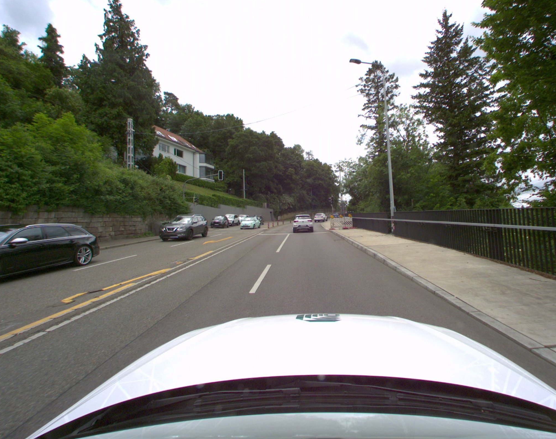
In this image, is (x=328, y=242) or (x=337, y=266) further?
(x=328, y=242)

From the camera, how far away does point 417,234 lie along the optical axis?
11.2 meters

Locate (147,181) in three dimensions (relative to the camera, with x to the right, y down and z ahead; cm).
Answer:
(-1070, -319, 2401)

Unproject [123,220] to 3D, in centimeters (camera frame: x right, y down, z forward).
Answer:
(-990, 3, 1905)

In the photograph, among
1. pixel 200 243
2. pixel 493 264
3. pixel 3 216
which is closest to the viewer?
pixel 493 264

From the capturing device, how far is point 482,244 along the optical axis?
22.7 feet

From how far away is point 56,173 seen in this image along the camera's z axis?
14.3 m

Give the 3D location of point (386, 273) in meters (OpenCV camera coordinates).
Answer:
(2.70, 1.33, 6.35)

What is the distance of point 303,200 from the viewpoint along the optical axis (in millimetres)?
75607

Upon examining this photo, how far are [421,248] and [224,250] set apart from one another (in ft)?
27.6

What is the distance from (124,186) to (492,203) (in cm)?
2564

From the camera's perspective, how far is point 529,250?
642cm

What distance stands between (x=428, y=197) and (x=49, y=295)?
66.6 ft

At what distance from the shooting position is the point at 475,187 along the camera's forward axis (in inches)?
832

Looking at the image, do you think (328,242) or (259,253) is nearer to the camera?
(259,253)

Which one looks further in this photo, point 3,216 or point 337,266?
point 3,216

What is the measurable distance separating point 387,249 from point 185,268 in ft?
22.3

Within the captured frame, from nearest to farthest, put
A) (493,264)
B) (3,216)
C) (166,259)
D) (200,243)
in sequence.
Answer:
1. (493,264)
2. (166,259)
3. (3,216)
4. (200,243)

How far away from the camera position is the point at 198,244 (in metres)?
16.1

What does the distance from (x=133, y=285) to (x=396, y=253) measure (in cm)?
728

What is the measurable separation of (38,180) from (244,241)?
9457 millimetres

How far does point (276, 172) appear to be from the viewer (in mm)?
69268

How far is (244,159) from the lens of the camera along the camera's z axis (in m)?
62.1
